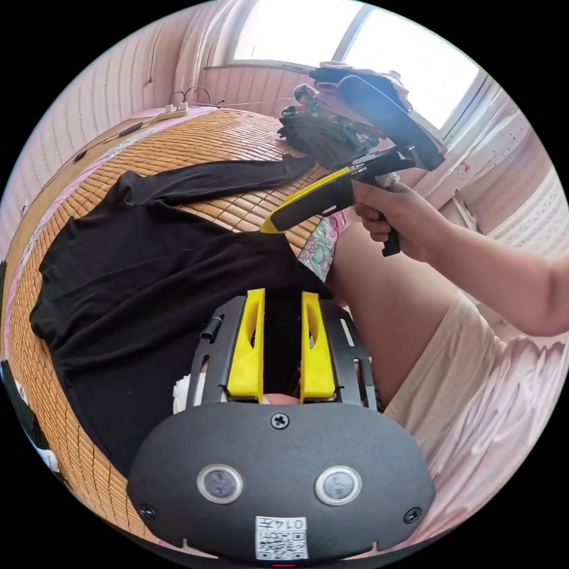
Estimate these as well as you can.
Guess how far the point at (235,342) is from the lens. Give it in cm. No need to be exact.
About 8 cm.
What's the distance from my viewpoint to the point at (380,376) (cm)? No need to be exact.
I'd say 23 cm.
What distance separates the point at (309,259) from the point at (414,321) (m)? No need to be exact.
Roughly 0.20 m.
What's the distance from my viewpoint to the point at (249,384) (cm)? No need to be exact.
Maybe 6 cm.
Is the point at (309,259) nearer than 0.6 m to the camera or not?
Yes.
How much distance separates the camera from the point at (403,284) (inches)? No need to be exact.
Approximately 9 in.
